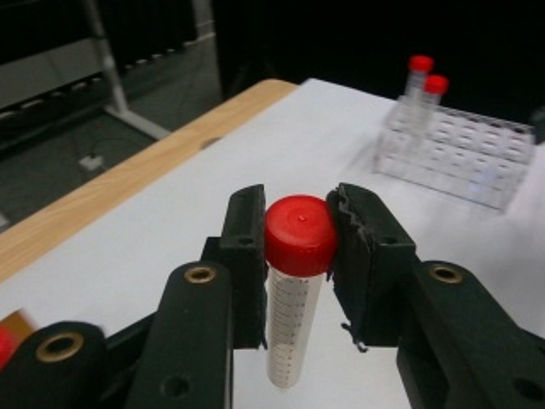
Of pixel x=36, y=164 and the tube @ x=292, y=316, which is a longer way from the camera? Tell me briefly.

My answer is pixel x=36, y=164.

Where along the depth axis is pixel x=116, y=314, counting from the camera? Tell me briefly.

32.1 cm or so.

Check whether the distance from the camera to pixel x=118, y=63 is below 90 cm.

No.

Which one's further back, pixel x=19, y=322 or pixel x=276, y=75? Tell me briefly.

Pixel x=276, y=75 is farther.

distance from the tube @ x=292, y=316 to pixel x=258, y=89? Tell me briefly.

roughly 64.6 cm

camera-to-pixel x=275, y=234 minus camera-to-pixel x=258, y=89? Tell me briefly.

Around -61.2 cm, I think.

